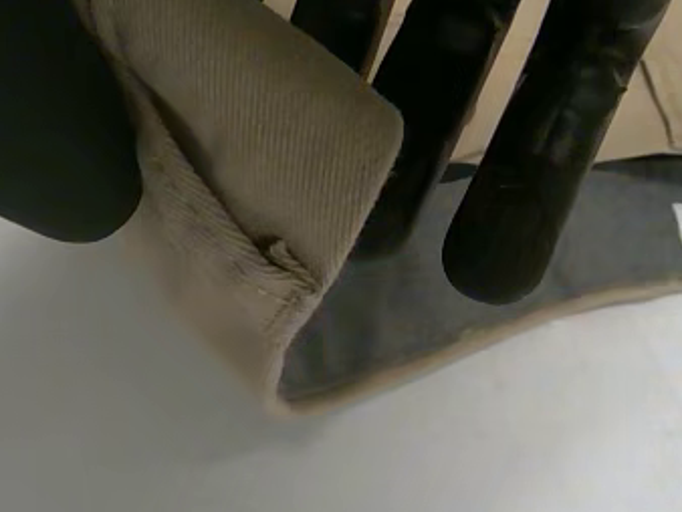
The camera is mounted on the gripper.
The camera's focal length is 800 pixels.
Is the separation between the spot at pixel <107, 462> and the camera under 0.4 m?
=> Yes
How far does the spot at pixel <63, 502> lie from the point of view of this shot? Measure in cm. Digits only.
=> 14.3
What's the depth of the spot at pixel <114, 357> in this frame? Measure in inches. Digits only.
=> 6.2
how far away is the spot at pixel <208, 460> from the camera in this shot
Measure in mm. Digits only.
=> 160
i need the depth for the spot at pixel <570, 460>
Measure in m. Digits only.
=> 0.207
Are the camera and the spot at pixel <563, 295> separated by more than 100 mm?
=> Yes
